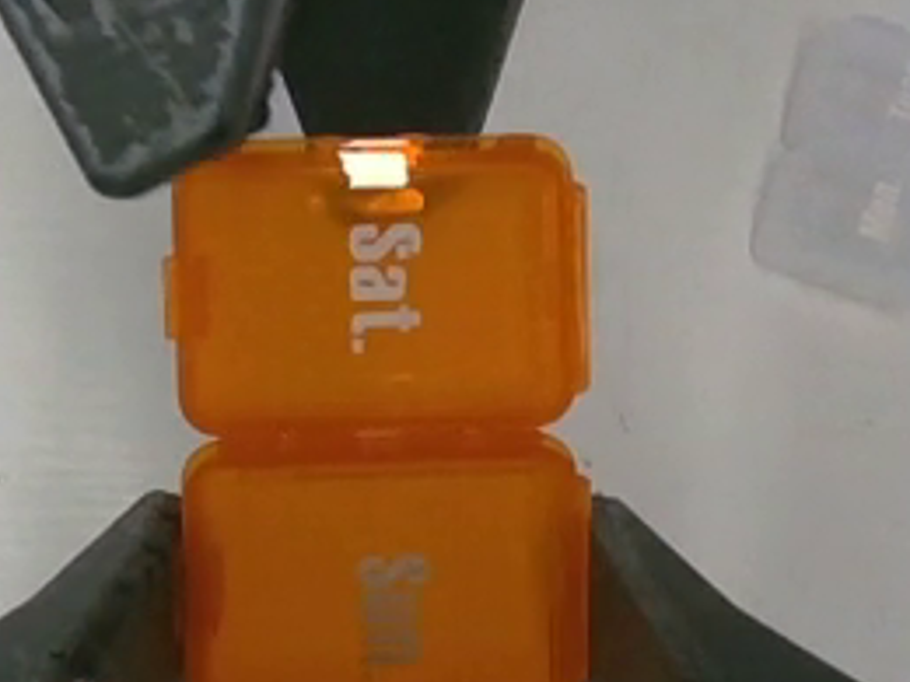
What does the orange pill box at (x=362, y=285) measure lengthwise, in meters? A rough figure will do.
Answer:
0.04 m
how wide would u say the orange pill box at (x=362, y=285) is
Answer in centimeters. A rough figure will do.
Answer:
3 cm
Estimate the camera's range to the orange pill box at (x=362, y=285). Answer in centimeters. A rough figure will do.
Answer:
13 cm
